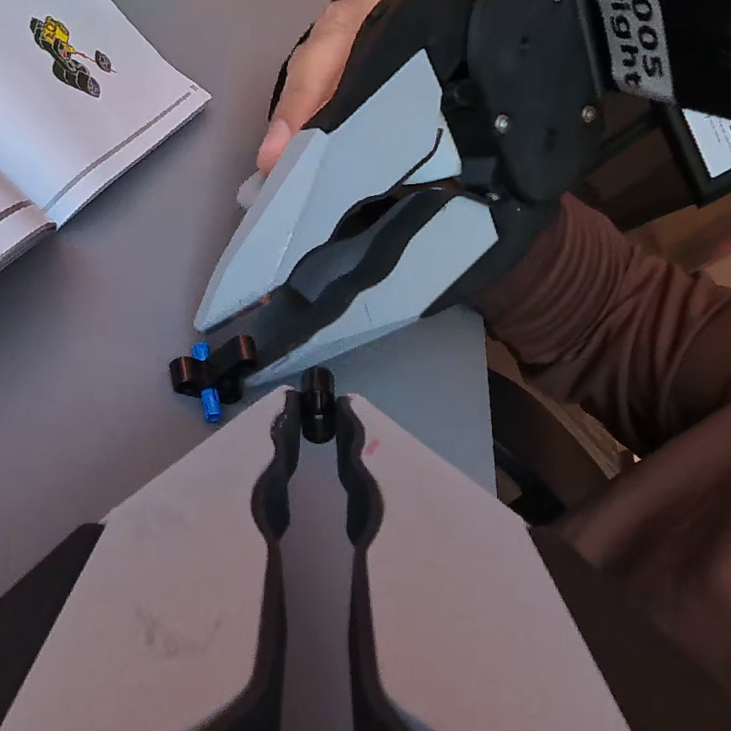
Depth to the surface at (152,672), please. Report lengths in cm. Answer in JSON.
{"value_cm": 6.8}
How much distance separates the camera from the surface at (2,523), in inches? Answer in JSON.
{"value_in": 5.1}
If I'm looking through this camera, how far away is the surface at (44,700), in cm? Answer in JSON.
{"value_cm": 6.4}
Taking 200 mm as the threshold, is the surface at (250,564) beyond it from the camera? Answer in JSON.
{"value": false}
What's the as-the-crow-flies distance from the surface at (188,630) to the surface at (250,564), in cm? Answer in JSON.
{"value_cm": 1.3}
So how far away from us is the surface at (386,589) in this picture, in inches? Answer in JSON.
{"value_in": 3.2}
